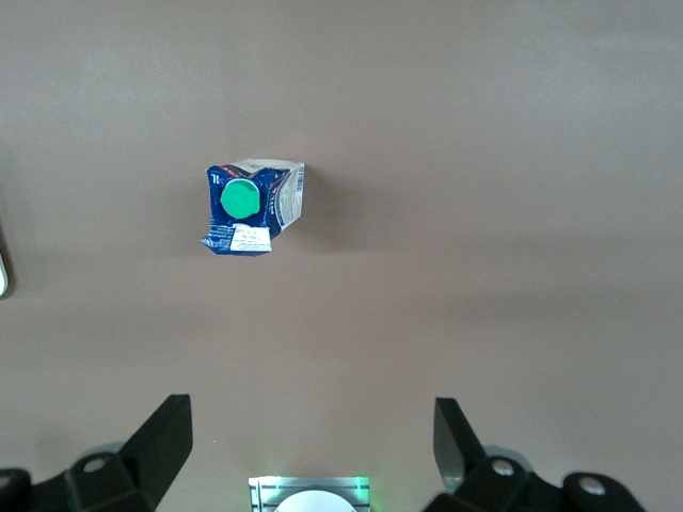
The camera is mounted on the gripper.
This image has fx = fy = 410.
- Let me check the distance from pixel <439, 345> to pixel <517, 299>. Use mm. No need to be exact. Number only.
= 128
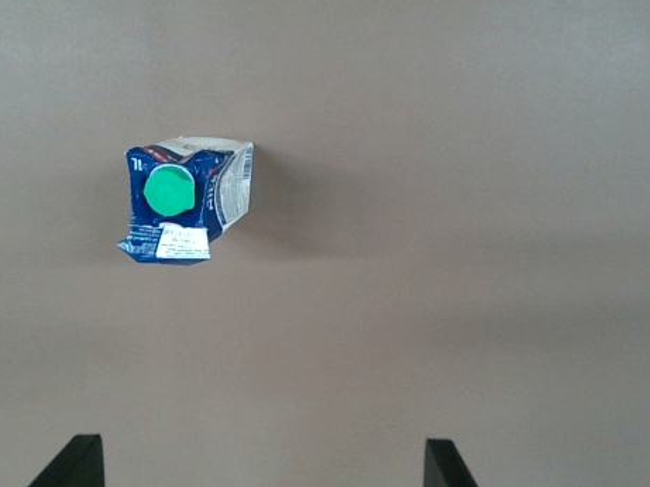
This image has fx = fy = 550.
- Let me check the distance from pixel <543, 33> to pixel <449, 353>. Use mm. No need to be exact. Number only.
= 335
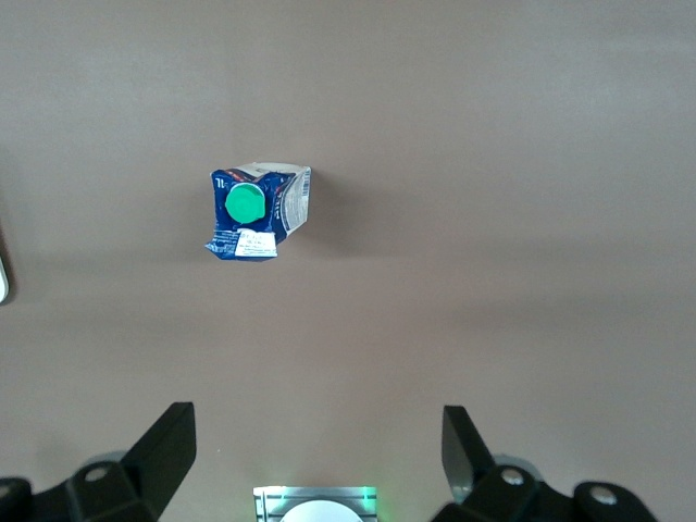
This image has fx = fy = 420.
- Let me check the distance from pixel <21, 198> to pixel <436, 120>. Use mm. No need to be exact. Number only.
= 551
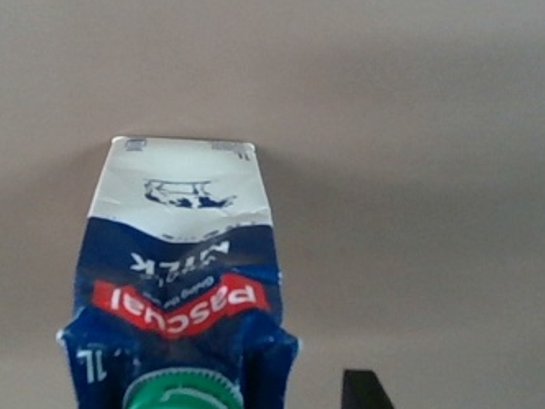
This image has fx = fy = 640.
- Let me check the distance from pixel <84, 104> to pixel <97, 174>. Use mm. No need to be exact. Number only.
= 39
